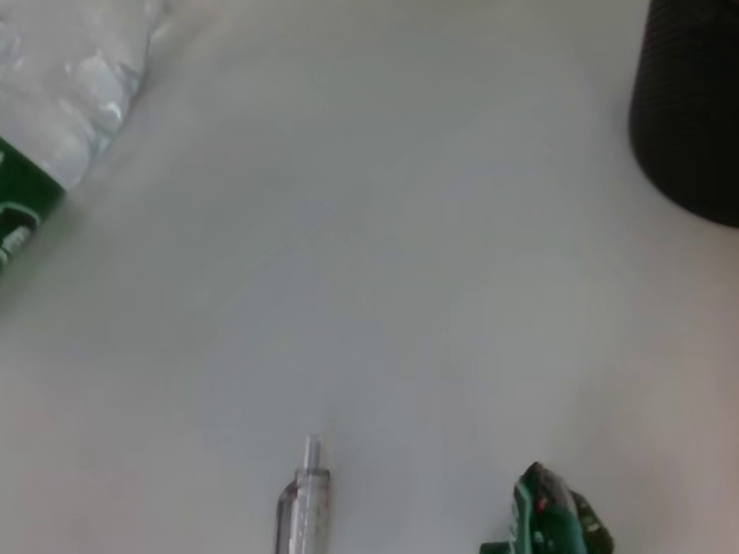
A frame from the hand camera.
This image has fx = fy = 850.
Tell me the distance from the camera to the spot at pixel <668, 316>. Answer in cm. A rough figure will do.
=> Approximately 26 centimetres.
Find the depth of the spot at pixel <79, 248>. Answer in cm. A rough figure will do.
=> Close to 31 centimetres.
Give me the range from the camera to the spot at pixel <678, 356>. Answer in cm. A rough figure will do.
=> Looks like 26 centimetres.
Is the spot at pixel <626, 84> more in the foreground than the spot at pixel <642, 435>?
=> no
